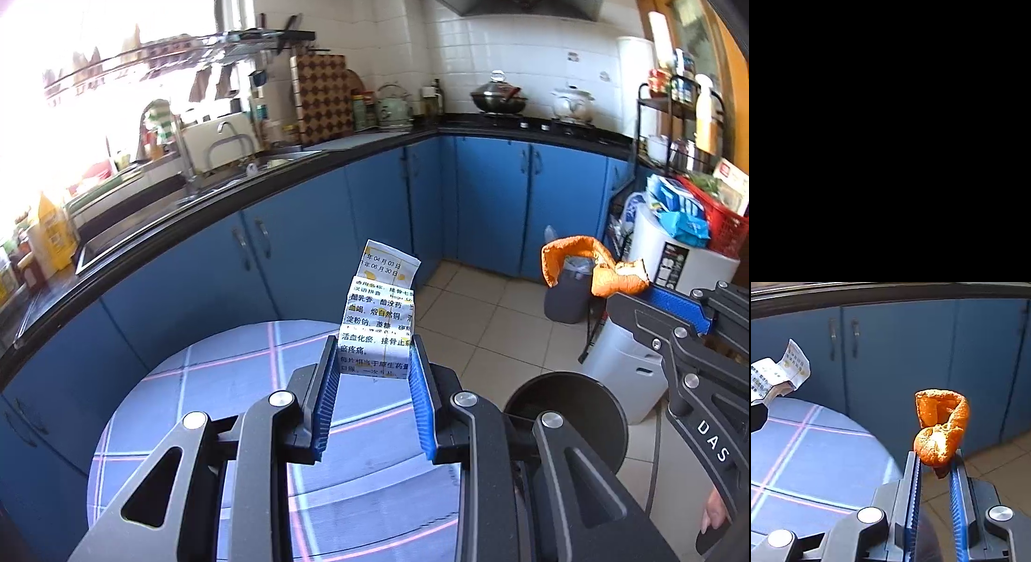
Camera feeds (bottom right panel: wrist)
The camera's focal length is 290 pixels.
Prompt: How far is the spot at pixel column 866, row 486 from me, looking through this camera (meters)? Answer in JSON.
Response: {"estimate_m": 0.403}

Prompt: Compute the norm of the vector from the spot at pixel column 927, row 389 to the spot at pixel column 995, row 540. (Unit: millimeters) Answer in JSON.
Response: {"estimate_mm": 921}

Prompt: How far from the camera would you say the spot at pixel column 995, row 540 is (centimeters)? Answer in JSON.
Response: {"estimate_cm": 7.1}

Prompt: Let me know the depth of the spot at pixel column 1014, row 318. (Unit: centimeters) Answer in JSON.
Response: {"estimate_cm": 98.0}

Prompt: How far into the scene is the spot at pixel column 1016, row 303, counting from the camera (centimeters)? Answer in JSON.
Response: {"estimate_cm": 94.8}

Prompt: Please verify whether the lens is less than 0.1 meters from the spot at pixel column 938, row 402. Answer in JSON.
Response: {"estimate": false}

